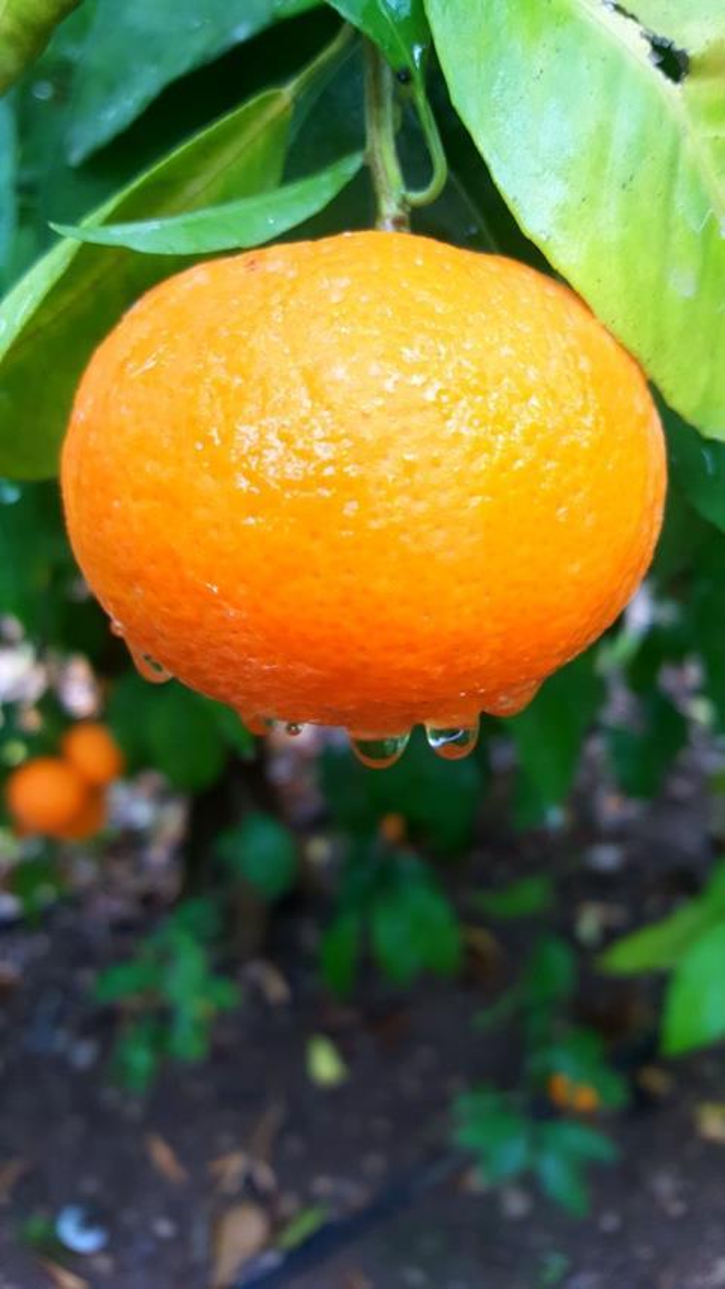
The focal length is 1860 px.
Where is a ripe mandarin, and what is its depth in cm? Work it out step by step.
Pixel: (361, 485)
Opposite edges: (62, 472), (660, 494)
Size in the image = sqrt((660 - 62)^2 + (494 - 472)^2) = 598 px
Physical size ≈ 6.5 cm
Depth = focal length * physical size / size in the image = 1860 * 6.5 / 598 = 20.2 cm
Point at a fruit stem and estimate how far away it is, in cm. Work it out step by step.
Pixel: (384, 144)
Opposite edges: (370, 41), (393, 230)
Size in the image = sqrt((393 - 370)^2 + (230 - 41)^2) = 190 px
Physical size ≈ 2.2 cm
Depth = focal length * physical size / size in the image = 1860 * 2.2 / 190 = 21.5 cm
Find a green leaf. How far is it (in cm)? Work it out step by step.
Pixel: (228, 219)
Opposite edges: (56, 231), (355, 174)
Size in the image = sqrt((355 - 56)^2 + (231 - 174)^2) = 304 px
Physical size ≈ 3.3 cm
Depth = focal length * physical size / size in the image = 1860 * 3.3 / 304 = 20.2 cm
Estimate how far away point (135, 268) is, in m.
0.23
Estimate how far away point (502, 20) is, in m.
0.21
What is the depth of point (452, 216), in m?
0.26
